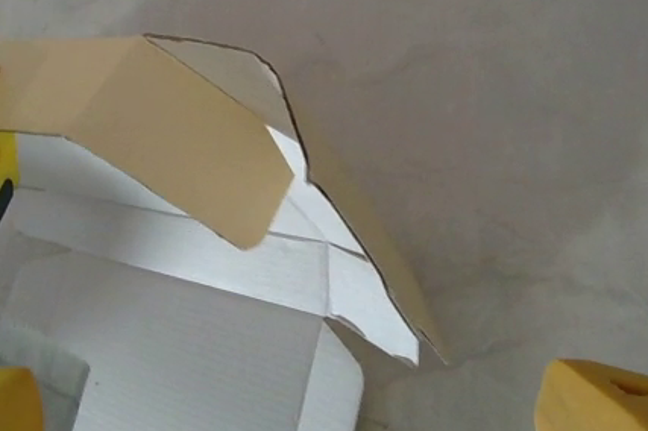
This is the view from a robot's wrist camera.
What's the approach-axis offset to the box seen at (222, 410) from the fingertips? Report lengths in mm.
148 millimeters from the fingertips.
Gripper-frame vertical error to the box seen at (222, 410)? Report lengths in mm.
Move 167 millimeters down.
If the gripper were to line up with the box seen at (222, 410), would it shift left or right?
Left, as far as I can tell.
